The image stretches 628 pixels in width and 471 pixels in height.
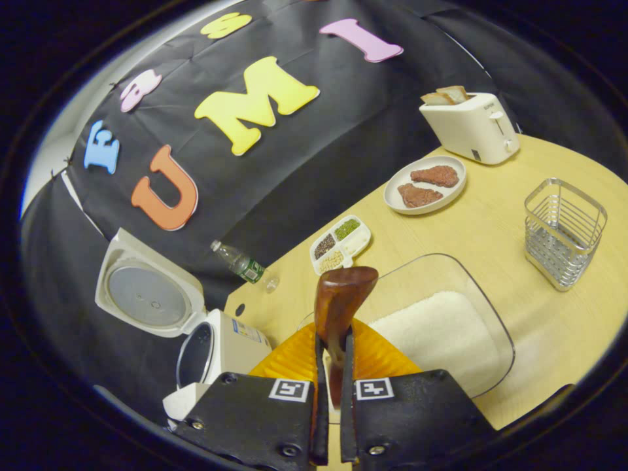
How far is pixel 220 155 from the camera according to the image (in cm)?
60.6

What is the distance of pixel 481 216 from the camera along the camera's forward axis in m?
0.27

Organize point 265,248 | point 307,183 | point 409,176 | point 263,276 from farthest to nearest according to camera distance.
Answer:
1. point 265,248
2. point 307,183
3. point 263,276
4. point 409,176

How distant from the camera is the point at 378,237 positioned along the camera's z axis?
0.43m

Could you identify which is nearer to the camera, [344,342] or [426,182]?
[344,342]

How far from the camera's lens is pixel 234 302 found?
2.243 feet

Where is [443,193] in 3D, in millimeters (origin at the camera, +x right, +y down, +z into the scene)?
(267, -101, 374)

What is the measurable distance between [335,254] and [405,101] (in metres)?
0.60

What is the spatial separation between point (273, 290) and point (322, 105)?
2.103 feet

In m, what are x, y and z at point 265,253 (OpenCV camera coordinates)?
(-0.177, 0.074, 0.761)

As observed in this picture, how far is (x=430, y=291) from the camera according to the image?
255 mm

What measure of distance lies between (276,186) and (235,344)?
0.54 m

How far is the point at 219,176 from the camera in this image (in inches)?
25.02

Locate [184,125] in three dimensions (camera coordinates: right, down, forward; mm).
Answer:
(-465, -438, 539)

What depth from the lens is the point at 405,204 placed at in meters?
0.43

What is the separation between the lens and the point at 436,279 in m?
0.26

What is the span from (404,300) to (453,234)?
15.1 cm

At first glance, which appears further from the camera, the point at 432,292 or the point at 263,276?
the point at 263,276

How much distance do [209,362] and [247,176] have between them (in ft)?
1.96

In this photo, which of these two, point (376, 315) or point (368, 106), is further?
point (368, 106)

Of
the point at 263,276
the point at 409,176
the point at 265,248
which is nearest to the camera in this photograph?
the point at 409,176

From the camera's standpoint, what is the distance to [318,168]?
0.64 m

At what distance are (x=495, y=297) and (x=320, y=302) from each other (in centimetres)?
23.4
